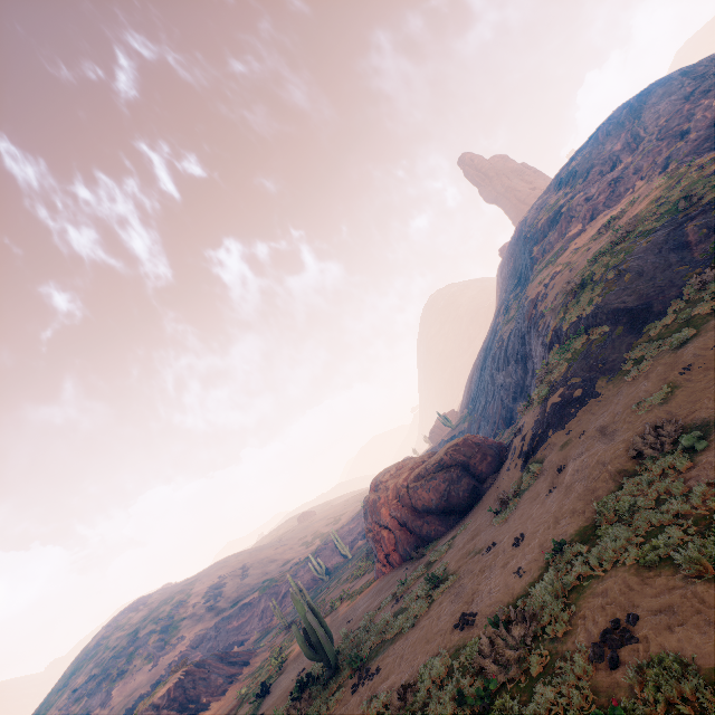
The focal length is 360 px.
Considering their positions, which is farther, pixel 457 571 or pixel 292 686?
pixel 292 686

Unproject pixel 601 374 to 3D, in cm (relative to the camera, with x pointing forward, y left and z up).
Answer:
(1602, -1094, -78)

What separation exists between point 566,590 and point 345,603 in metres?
20.5

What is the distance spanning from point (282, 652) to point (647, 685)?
1097 inches

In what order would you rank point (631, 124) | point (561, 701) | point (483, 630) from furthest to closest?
1. point (631, 124)
2. point (483, 630)
3. point (561, 701)

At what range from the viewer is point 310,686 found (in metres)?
13.0

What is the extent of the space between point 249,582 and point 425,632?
63.9 meters

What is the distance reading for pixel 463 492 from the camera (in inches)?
764

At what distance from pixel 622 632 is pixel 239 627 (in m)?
60.6

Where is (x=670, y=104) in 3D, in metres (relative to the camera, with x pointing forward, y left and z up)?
(40.41, -35.42, 28.60)

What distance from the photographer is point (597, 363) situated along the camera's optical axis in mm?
16562

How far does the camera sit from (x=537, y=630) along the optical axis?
6645 millimetres

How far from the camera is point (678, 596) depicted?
5094 millimetres

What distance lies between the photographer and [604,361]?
642 inches

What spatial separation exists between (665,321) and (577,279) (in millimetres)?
9261

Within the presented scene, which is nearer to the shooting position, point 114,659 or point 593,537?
point 593,537

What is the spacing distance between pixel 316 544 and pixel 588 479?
65297mm

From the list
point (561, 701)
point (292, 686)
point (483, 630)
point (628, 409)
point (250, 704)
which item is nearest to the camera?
point (561, 701)

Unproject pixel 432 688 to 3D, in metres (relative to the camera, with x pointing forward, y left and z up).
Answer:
(7.42, -1.56, -6.87)

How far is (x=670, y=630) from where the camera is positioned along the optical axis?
4.74 metres

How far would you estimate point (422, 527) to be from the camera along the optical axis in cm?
2033

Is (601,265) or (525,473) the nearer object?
(525,473)

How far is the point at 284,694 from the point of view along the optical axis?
15.4 metres
